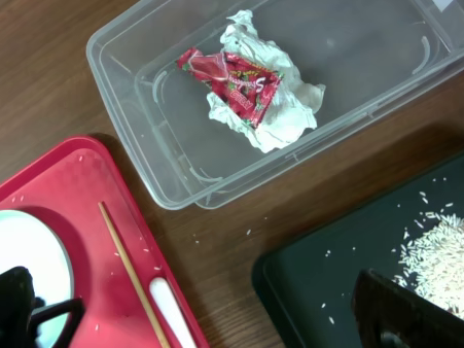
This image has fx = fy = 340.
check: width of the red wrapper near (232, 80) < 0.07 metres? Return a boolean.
true

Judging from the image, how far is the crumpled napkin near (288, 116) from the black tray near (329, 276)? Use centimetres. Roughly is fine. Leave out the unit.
16

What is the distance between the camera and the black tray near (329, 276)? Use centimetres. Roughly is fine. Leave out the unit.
33

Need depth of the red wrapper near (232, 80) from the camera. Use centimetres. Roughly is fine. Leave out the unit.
34

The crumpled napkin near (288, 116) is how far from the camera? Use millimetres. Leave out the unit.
316

